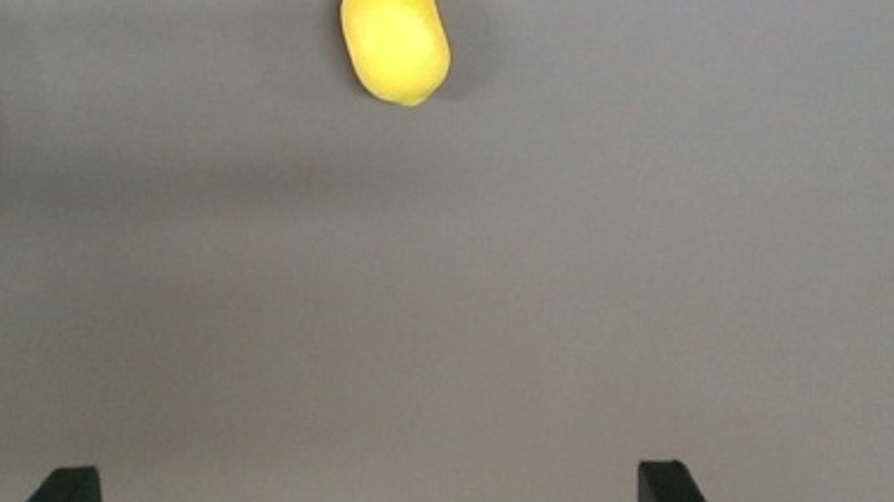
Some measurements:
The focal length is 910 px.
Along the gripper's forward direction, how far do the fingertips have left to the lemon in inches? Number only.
14.9
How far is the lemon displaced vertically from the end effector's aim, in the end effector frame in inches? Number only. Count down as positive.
-3.3
